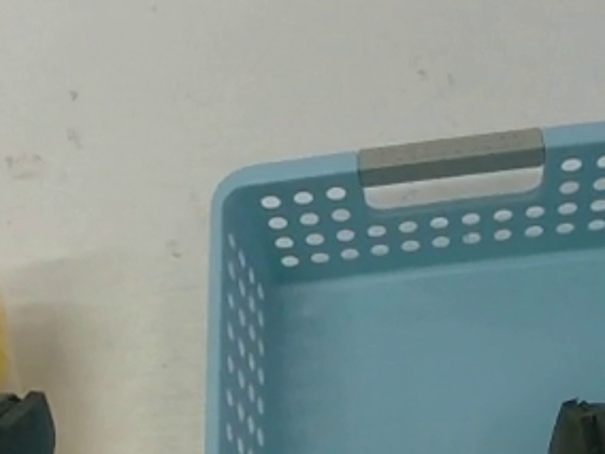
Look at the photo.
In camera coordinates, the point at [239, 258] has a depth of 418 millimetres.
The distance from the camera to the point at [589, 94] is 507 millimetres.
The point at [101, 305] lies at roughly 486 millimetres from the camera.
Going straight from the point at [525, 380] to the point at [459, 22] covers 230 millimetres.
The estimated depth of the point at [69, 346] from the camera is 476 millimetres.
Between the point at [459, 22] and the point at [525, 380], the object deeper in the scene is the point at [459, 22].
